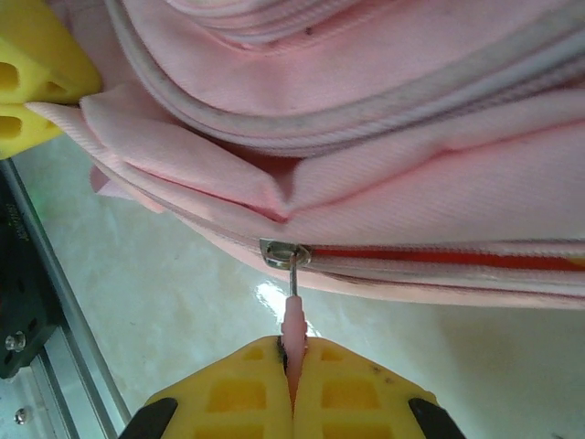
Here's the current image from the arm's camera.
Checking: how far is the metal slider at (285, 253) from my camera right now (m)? approx. 0.098 meters
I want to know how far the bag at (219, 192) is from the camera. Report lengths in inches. approx. 3.6 inches
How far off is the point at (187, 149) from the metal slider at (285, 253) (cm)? approx. 3.7 centimeters
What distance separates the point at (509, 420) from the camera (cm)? approx. 12.3 centimeters
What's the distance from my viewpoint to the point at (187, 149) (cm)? approx. 9.1 centimeters
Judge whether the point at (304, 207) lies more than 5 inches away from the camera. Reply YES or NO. NO
